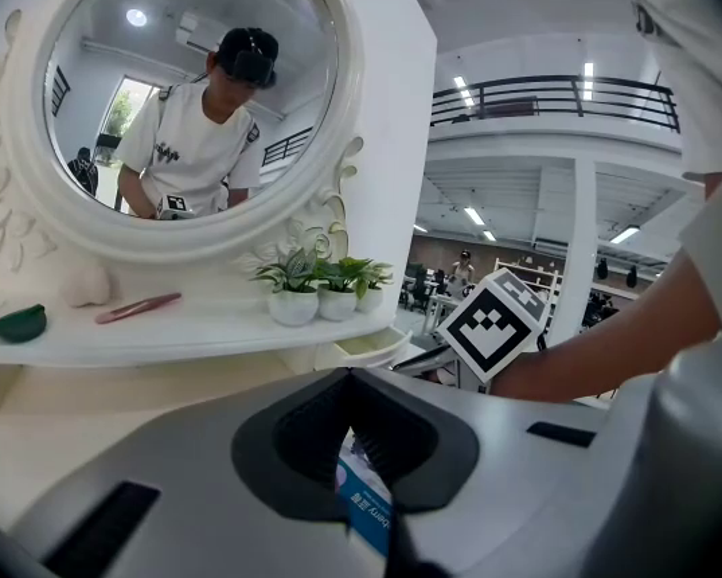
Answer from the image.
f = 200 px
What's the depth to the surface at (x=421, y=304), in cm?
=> 495.7 centimetres
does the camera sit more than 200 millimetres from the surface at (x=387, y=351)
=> Yes
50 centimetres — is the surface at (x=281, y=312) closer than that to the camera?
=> Yes
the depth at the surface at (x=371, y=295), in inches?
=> 13.2 inches
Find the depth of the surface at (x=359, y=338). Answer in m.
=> 0.332 metres
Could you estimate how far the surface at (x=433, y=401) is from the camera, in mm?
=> 75 millimetres
